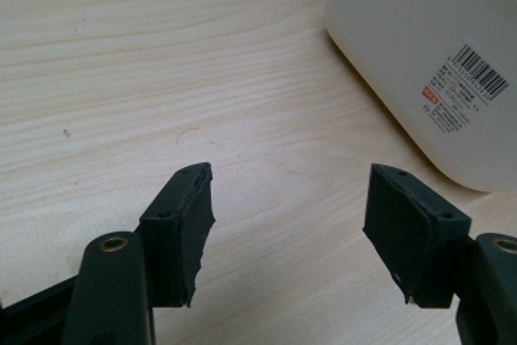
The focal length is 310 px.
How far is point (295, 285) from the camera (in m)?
0.132
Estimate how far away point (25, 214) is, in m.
0.129
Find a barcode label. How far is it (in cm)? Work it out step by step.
Pixel: (468, 61)
Endpoints: (459, 52), (499, 92)
Size in pixels = √((499 - 459)² + (92 - 52)²) = 57 px
Physical size ≈ 2.4 cm
Distance from the camera = focal length × physical size / size in pixels = 310 × 2.4 / 57 = 13.1 cm
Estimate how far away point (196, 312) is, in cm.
12.0
